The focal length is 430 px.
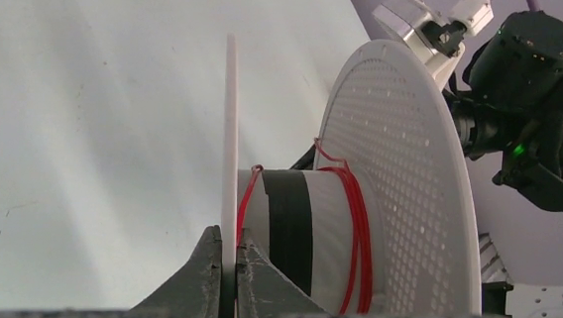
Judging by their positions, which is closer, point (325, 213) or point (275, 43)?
point (325, 213)

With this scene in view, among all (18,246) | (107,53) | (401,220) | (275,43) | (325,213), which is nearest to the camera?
(401,220)

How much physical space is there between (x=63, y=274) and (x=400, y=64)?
0.370 metres

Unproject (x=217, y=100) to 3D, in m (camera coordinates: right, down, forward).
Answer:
(-0.091, -0.082, 0.597)

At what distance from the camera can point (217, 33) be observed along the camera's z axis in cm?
64.9

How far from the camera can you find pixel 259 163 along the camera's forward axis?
602 mm

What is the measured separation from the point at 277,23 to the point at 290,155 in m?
0.249

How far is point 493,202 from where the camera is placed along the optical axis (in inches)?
34.64

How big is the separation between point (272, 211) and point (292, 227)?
0.011 meters

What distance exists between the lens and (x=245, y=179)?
0.180 m

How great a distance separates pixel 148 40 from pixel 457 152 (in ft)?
1.688

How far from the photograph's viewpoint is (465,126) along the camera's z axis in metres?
0.361

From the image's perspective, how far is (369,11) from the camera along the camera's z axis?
0.967 metres

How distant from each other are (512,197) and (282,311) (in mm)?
890

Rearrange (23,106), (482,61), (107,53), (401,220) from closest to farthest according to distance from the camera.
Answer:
1. (401,220)
2. (482,61)
3. (23,106)
4. (107,53)

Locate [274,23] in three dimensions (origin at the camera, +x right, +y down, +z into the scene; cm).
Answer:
(-1.5, -23.1, 74.1)

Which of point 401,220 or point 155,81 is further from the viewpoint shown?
point 155,81

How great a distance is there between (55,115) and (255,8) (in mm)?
402

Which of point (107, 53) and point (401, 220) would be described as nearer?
point (401, 220)

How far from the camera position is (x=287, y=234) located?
0.566ft

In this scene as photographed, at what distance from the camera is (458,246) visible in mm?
124

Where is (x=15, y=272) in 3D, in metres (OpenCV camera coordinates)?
(-0.246, 0.105, 0.364)

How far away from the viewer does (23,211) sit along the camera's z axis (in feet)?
1.271
